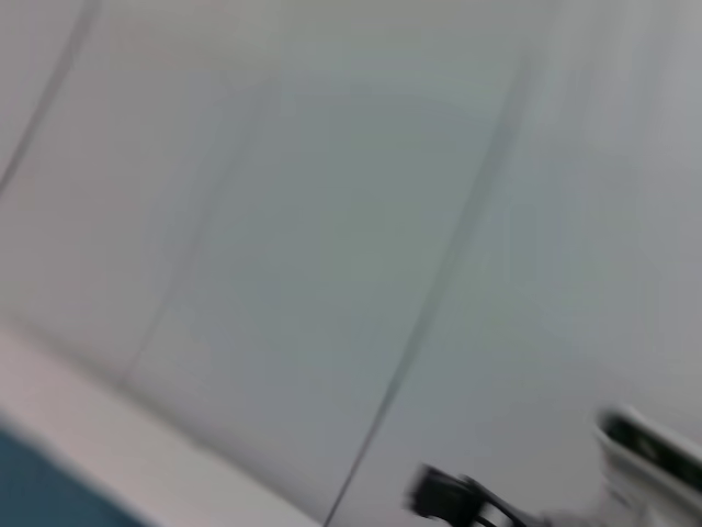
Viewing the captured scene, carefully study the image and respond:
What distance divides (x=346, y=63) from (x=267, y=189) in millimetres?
222

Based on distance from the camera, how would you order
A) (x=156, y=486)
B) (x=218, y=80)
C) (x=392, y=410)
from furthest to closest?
(x=218, y=80) > (x=392, y=410) > (x=156, y=486)

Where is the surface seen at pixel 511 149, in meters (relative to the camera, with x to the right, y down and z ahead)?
(0.225, -0.158, 0.896)

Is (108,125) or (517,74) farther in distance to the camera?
(108,125)

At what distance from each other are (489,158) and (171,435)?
58.8cm

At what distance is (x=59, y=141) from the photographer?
3.720 ft

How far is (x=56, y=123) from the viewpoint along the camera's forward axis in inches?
45.01

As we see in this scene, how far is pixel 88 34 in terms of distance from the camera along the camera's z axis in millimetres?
1161

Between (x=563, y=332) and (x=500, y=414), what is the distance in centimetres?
12.7

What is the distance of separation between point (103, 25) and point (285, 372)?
689 millimetres

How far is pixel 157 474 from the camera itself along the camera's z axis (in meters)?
0.761

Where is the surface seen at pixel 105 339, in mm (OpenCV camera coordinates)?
(-363, 110, 1027)

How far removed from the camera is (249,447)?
919 mm

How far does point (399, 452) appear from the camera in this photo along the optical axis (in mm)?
855

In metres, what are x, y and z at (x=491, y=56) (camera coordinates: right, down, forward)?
(0.206, -0.293, 0.933)

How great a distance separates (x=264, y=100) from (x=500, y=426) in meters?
0.588

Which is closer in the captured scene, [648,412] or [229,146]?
[648,412]

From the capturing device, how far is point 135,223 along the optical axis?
1056 mm

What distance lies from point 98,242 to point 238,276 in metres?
0.257

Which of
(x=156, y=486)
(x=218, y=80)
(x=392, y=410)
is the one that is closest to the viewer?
(x=156, y=486)

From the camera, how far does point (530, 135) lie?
0.892m

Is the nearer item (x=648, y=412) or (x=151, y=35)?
(x=648, y=412)

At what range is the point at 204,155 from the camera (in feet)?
3.424
